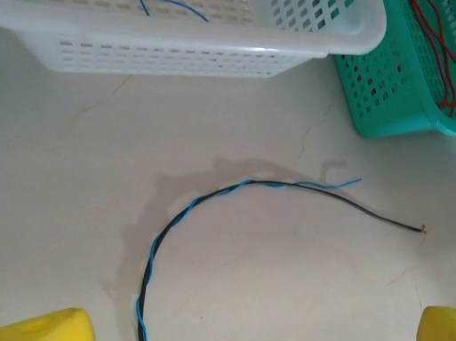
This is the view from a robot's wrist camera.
Question: Is it true that the part of the white basket seen at column 117, row 43 is anywhere but the left half of the image?
Answer: No.

Question: If the camera wanted to lean toward the teal basket seen at column 394, row 87, which way would it lean, right or left?
Answer: Right.

